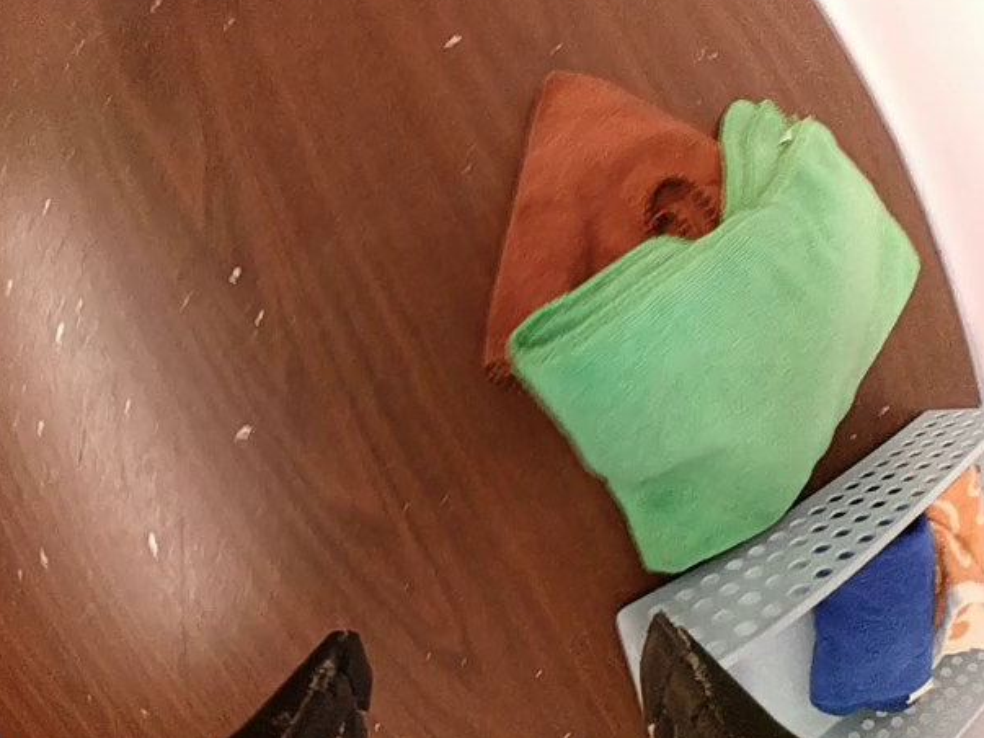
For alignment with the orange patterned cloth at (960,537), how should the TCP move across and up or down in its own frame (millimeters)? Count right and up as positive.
+271, -102
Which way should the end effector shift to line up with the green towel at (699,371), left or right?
right
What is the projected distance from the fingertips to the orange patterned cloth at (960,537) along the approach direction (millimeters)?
114
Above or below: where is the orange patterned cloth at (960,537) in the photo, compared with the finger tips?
above
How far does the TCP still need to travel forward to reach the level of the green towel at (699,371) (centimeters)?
10.0
